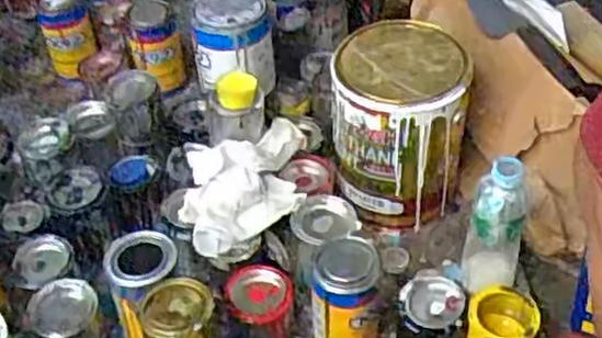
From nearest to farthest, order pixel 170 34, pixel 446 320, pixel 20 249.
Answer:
pixel 446 320
pixel 20 249
pixel 170 34

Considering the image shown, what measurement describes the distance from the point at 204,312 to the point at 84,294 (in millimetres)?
174

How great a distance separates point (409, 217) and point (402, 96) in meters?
0.186

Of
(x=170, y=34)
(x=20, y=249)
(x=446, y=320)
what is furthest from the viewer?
(x=170, y=34)

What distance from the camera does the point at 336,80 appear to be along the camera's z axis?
888 millimetres

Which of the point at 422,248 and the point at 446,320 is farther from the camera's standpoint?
the point at 422,248

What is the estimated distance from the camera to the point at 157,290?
30.54 inches

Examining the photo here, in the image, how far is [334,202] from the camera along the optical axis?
91.1 cm

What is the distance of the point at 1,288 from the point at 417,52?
0.551 metres

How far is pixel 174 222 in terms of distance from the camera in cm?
93.3

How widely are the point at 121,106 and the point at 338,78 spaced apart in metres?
0.284

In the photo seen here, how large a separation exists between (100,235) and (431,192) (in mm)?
404

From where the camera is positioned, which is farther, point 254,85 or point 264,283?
point 254,85

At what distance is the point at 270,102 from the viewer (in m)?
1.036

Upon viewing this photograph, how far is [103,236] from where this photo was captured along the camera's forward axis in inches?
36.33

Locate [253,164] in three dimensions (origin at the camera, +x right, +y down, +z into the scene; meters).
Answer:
(-0.057, -0.006, 0.951)

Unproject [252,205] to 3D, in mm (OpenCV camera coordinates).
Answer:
(-56, 43, 913)

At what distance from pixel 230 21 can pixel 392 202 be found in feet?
0.996

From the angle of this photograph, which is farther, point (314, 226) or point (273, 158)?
point (273, 158)

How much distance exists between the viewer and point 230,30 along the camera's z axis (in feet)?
3.192

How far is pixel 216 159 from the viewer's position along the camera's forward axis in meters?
0.939

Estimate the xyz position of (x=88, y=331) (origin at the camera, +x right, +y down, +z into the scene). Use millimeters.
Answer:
(-230, 176, 852)

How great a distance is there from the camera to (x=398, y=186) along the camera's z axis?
3.074 ft
